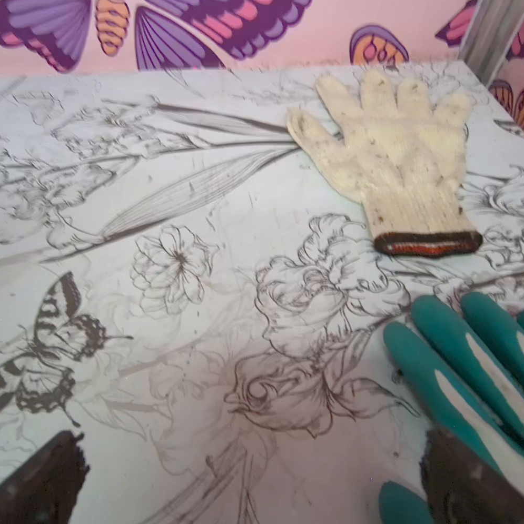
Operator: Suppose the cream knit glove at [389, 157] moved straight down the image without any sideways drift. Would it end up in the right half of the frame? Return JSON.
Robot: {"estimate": "yes"}
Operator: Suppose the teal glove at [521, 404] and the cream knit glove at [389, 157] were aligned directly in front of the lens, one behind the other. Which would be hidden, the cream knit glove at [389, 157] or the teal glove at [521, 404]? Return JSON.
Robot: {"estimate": "the cream knit glove"}
